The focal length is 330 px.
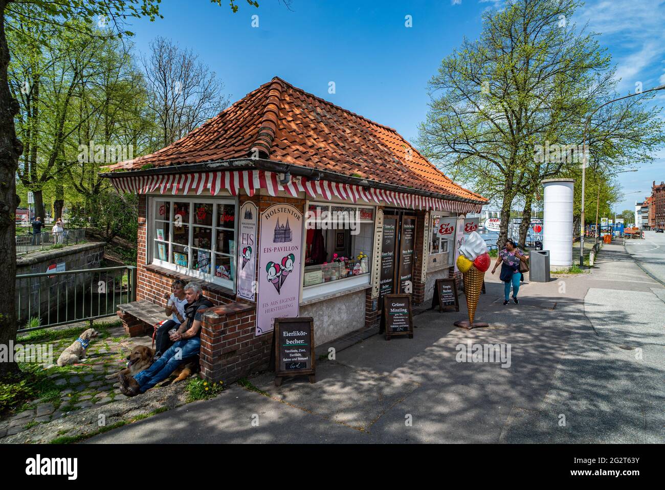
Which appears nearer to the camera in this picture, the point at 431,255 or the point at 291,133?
the point at 291,133

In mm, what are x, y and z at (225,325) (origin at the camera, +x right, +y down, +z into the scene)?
(-1424, 1069, 4457)

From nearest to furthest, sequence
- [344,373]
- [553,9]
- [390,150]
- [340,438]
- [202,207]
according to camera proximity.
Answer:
[340,438] < [344,373] < [202,207] < [390,150] < [553,9]

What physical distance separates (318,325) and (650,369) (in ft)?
17.6

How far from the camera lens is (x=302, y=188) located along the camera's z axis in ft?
15.3

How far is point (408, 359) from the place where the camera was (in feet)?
18.4

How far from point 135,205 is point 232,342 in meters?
21.1

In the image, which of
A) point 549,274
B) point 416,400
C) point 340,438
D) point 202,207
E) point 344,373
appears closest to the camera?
point 340,438

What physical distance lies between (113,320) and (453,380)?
7.05m

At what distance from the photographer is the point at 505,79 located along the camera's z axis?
718 inches

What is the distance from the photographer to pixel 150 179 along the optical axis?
232 inches

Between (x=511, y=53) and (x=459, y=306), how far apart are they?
1636 cm

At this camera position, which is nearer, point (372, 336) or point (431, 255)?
point (372, 336)

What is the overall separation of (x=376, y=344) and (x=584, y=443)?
131 inches

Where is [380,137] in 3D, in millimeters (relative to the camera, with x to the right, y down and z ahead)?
(1351, -3028, 9430)

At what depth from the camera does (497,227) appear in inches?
1239

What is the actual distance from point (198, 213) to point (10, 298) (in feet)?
9.28

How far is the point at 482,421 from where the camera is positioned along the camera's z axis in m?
3.84

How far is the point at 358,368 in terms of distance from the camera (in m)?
5.21

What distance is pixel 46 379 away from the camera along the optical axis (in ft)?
15.4

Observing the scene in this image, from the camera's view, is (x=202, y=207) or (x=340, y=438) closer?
(x=340, y=438)

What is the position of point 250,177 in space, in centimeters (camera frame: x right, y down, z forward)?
(-100, -83, 408)

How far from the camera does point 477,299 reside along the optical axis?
23.5 ft
